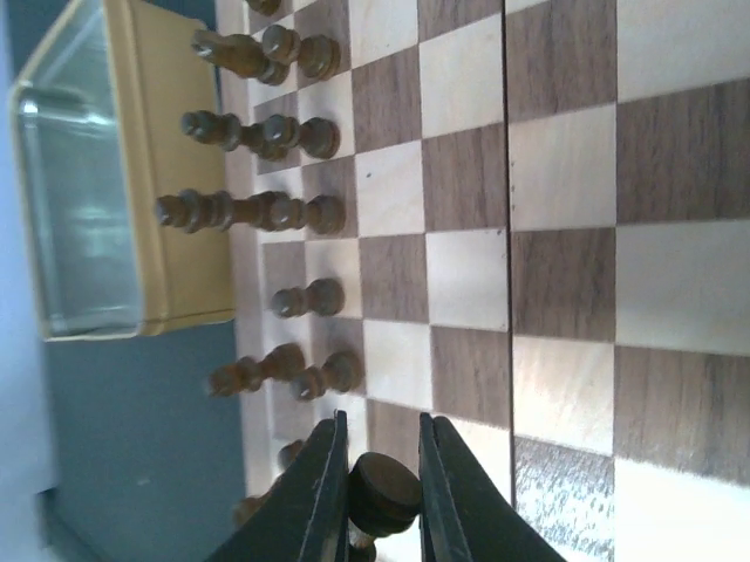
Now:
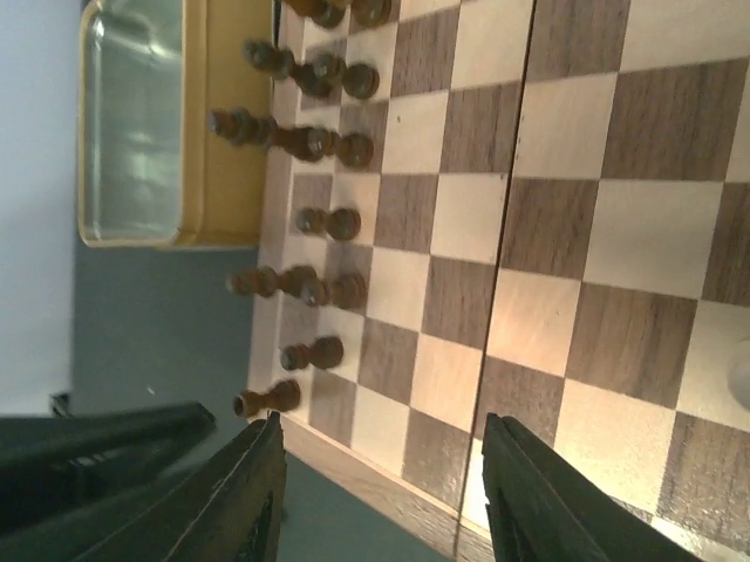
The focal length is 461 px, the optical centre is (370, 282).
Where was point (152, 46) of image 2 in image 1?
[91, 117]
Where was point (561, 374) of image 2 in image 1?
[608, 453]
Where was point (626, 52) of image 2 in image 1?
[622, 79]
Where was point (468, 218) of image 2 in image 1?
[467, 280]
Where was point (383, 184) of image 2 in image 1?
[363, 248]
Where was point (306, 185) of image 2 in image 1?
[277, 256]
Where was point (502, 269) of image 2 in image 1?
[517, 336]
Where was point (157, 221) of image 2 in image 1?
[123, 301]
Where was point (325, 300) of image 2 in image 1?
[318, 388]
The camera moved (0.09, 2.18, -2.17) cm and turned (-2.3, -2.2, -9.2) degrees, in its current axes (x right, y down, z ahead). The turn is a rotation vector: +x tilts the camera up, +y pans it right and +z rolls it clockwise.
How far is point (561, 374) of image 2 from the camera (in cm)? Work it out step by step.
Match in image 1: (608, 453)
Lens distortion: small
Corrected for the turn = (608, 453) rotated by (2.3, 2.2, 9.2) degrees = (597, 473)
Disparity in y = 473 - 374 = 99 px
Pixels from centre = 473 - 282 = 191 px
Depth = (focal length · move down - pixels from centre · move ahead) / disparity = (461 · 2.18 - 191 · (-2.17)) / 99 = (1004.98 - (-414.47)) / 99 = 1419.45 / 99 = 14.3 cm
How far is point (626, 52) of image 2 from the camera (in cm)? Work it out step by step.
Match in image 1: (622, 79)
Lens distortion: small
Corrected for the turn = (622, 79) rotated by (2.3, 2.2, 9.2) degrees = (682, 98)
Disparity in x = 682 - 626 = 56 px
Pixels from centre = 682 - 370 = 312 px
Depth = (focal length · move right - pixels from centre · move ahead) / disparity = (461 · 0.09 - 312 · (-2.17)) / 56 = (41.49 - (-677.04)) / 56 = 718.53 / 56 = 12.8 cm
